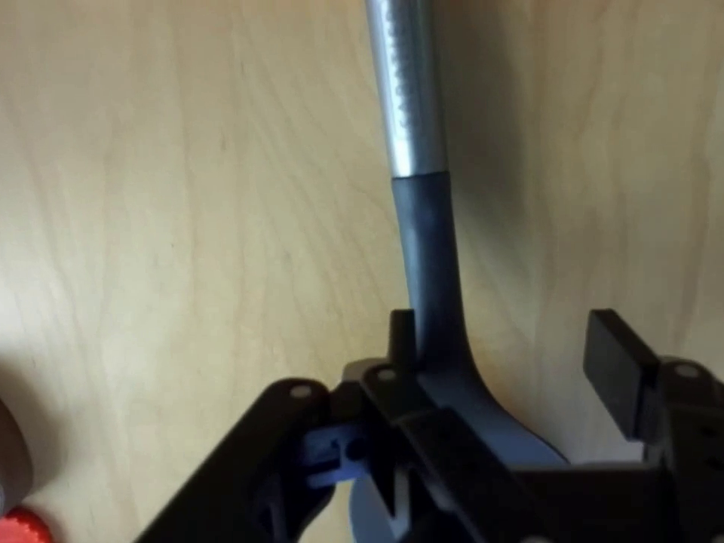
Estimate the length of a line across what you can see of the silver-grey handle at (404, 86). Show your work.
True size ~ 1.7 cm
Edge pixels: (378, 90), (437, 82)
Size in pixels = sqrt((437 - 378)**2 + (90 - 82)**2) = 60 px
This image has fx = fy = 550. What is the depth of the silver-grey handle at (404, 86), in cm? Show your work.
Depth = focal length * true size / size in pixels = 550 * 1.7 / 60 = 15.6 cm
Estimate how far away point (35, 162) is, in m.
0.194
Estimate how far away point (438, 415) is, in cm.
10.1
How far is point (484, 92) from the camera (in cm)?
17.6
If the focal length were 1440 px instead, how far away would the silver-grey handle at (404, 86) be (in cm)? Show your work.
Depth = focal length * true size / size in pixels = 1440 * 1.7 / 60 = 40.8 cm
